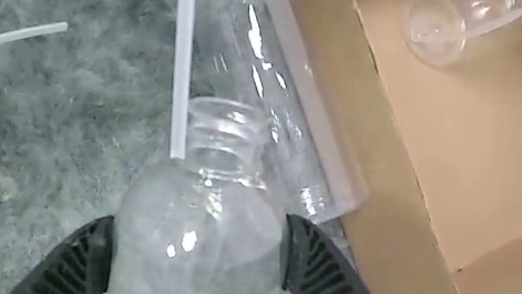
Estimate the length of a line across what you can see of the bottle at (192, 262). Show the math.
True size: about 4.4 cm
Edges: (116, 249), (281, 279)
Apparent size = sqrt((281 - 116)^2 + (279 - 249)^2) = 168 px
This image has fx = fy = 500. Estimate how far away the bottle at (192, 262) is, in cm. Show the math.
Distance from the camera = focal length * true size / apparent size = 500 * 4.4 / 168 = 13.1 cm
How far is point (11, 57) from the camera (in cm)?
17.9
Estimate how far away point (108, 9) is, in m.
0.194
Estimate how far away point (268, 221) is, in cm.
13.2
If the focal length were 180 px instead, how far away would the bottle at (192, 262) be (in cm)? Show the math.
Distance from the camera = focal length * true size / apparent size = 180 * 4.4 / 168 = 4.7 cm
